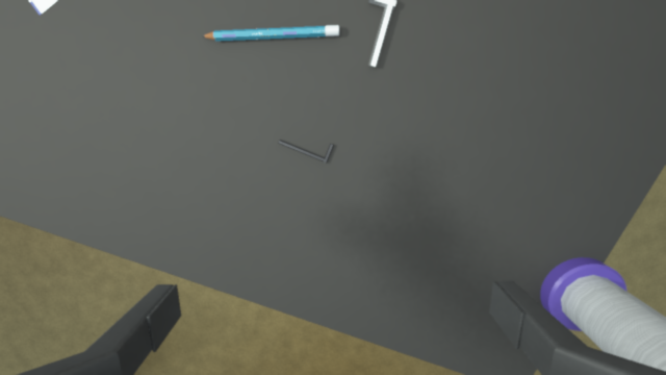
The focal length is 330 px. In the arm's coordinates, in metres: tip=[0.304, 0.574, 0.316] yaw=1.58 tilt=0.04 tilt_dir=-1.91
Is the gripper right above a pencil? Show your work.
Pencil: at (273, 33)
Spot straight below the gripper: (342, 156)
Gap right in the image ≈ -0.071 m
Gap up in the image ≈ 0.131 m
Image right, in the arm's axes = (cos(yaw), sin(yaw)) = (cos(1.58), sin(1.58)) = (-0.009, 1.000)
Image up, in the arm's axes = (-sin(yaw), cos(yaw)) = (-1.000, -0.009)
Move = gap right × image right + gap up × image up = -0.071 × (-0.009, 1.000) + 0.131 × (-1.000, -0.009) = (-0.130, -0.072) m
Target = tip + move = (0.304, 0.574) + (-0.130, -0.072) = (0.174, 0.502) m
Distance to move = √((-0.130)² + (-0.072)²) = 0.149 m
Lined up (within 0.02 m)? 0.149 ≥ 0.02, so no
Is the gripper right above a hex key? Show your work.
Hex key: at (308, 152)
Spot straight below the gripper: (342, 156)
Gap right in the image ≈ -0.039 m
Gap up in the image ≈ 0.006 m
Image right, in the arm's axes = (cos(yaw), sin(yaw)) = (cos(1.58), sin(1.58)) = (-0.009, 1.000)
Image up, in the arm's axes = (-sin(yaw), cos(yaw)) = (-1.000, -0.009)
Move = gap right × image right + gap up × image up = -0.039 × (-0.009, 1.000) + 0.006 × (-1.000, -0.009) = (-0.006, -0.039) m
Target = tip + move = (0.304, 0.574) + (-0.006, -0.039) = (0.298, 0.535) m
Distance to move = √((-0.006)² + (-0.039)²) = 0.039 m
Lined up (within 0.02 m)? 0.039 ≥ 0.02, so no
